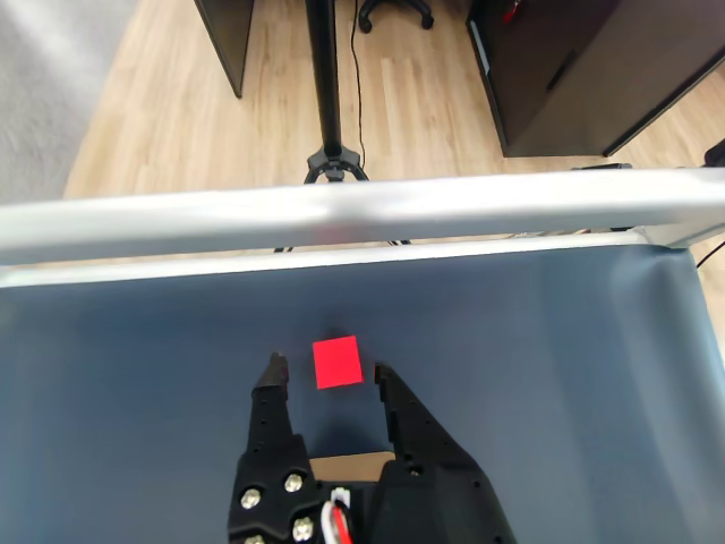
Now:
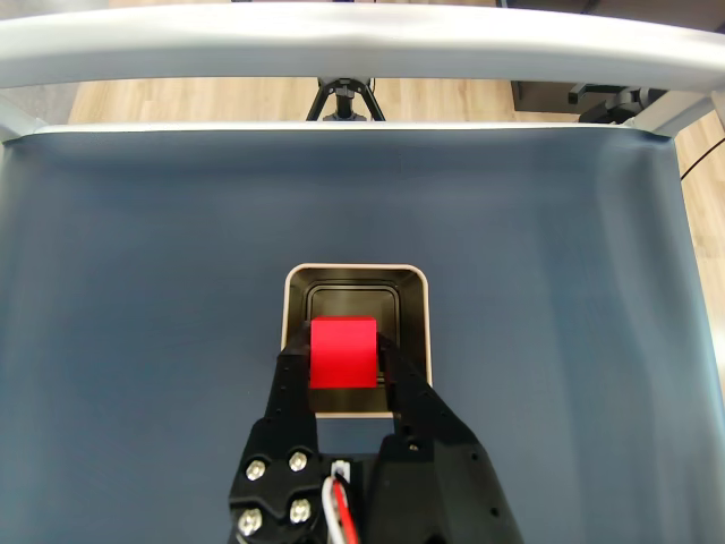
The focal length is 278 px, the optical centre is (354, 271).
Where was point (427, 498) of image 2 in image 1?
on the gripper
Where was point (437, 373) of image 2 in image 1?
hidden
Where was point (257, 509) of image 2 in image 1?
on the gripper
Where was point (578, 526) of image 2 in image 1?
out of view
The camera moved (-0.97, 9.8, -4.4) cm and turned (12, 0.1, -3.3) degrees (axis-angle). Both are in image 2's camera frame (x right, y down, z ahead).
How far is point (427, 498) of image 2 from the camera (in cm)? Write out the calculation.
Match in image 1: it moves with the camera, so can't triangulate
Depth by eye ≈ 6.8 cm
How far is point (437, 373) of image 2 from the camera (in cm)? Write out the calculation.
Match in image 1: hidden, so can't triangulate
Depth by eye ≈ 20.4 cm
